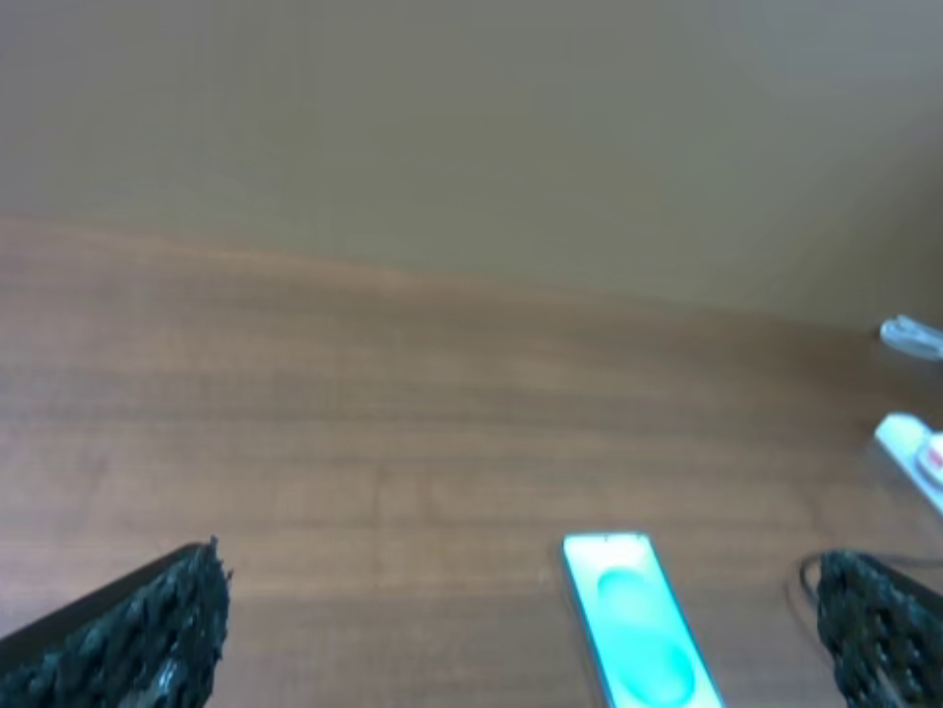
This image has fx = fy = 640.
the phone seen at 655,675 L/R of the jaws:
Right.
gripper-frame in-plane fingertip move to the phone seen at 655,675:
Right by 71 mm, down by 263 mm.
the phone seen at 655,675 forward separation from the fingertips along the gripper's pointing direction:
182 mm.
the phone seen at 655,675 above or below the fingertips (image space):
Below.
